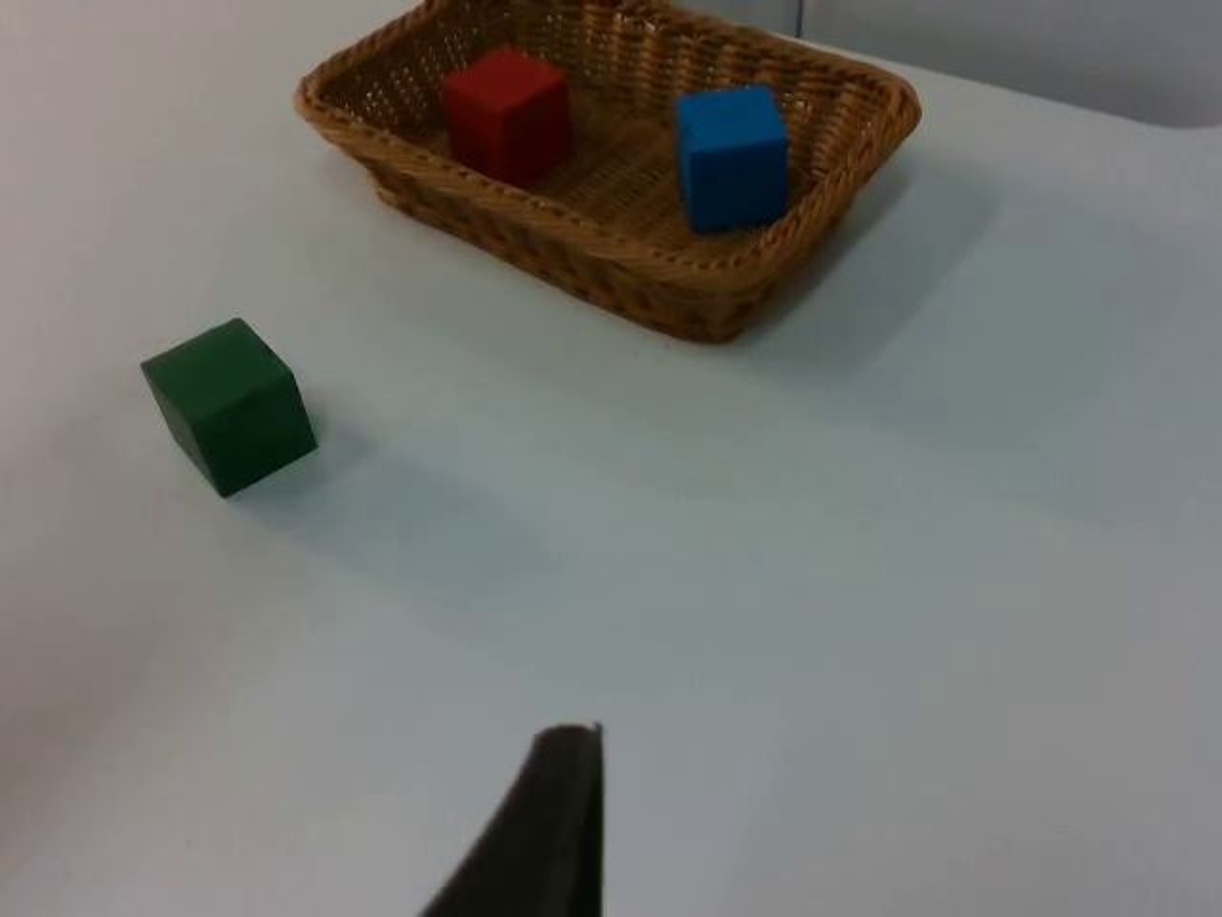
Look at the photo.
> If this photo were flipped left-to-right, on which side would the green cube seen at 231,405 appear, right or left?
right
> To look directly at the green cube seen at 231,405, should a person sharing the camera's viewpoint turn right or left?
left
